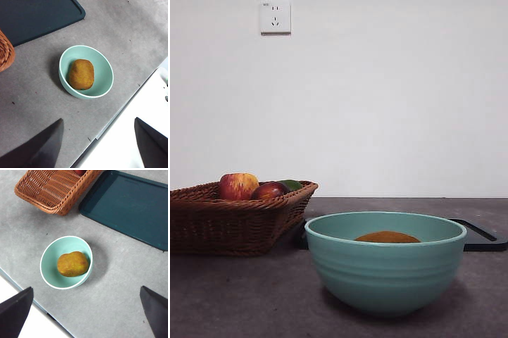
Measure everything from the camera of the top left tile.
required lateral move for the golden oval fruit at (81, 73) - Left
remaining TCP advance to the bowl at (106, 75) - 0.244 meters
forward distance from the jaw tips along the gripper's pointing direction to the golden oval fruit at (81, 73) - 0.206 meters
